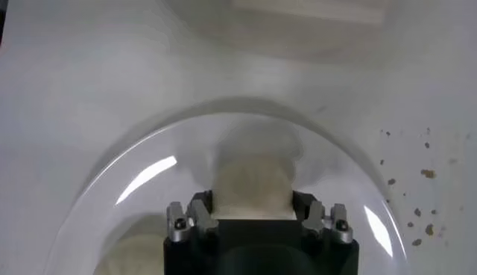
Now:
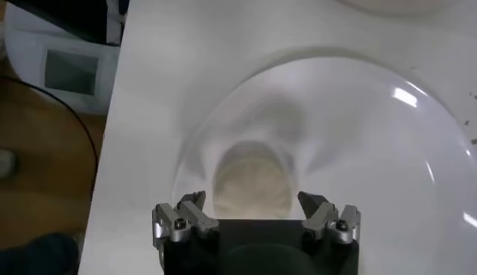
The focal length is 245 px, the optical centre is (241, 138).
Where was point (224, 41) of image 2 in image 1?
[109, 101]
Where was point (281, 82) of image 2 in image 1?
[169, 144]
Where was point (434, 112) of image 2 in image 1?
[341, 157]
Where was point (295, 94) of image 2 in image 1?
[188, 154]
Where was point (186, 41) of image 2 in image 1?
[66, 105]
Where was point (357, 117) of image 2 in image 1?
hidden
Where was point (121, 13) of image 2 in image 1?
hidden
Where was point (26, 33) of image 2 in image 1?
out of view
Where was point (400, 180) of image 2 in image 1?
hidden
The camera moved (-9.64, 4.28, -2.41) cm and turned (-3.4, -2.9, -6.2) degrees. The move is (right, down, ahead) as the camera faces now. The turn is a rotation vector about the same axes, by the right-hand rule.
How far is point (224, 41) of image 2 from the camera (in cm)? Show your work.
In image 1: (109, 101)
Lens distortion: small
Without the rotation = (109, 101) rotated by (3.4, 2.9, 6.2) degrees = (128, 74)
Parallax in x = 128 − 224 = -96 px
Pixels from centre = 128 − 241 = -113 px
Depth = (focal length × move right − pixels from centre × move ahead) ÷ parallax = (245 × (-9.64) − (-113) × (-2.41)) ÷ (-96) = (-2361.8 − 272.33) ÷ (-96) = -2634.13 ÷ (-96) = 27.4 cm
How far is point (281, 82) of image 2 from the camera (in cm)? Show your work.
In image 1: (169, 144)
Lens distortion: small
Without the rotation = (169, 144) rotated by (3.4, 2.9, 6.2) degrees = (183, 122)
Parallax in x = 183 − 281 = -98 px
Pixels from centre = 183 − 241 = -58 px
Depth = (focal length × move right − pixels from centre × move ahead) ÷ parallax = (245 × (-9.64) − (-58) × (-2.41)) ÷ (-98) = (-2361.8 − 139.78) ÷ (-98) = -2501.58 ÷ (-98) = 25.5 cm
